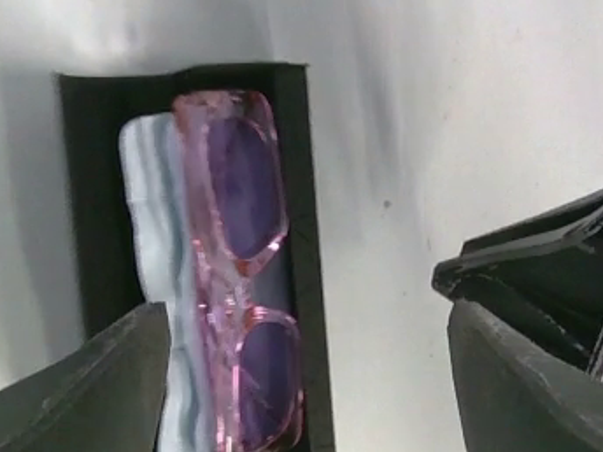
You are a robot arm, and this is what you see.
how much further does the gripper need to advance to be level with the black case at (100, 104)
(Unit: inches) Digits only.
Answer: 3.9
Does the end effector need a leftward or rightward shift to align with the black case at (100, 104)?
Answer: left
